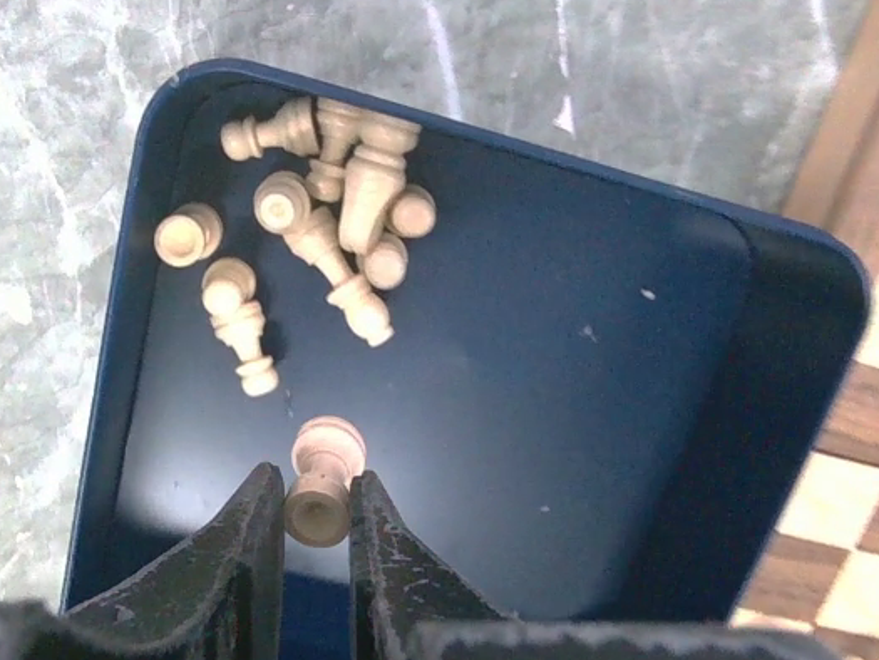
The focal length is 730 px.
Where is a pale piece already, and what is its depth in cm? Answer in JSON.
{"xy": [188, 232], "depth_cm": 19.3}
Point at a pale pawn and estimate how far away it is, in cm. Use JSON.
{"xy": [246, 136], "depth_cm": 20.2}
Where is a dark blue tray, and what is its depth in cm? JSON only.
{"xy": [586, 402], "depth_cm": 24.1}
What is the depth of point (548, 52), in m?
0.211
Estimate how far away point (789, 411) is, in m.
0.198
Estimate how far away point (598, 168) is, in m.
0.167
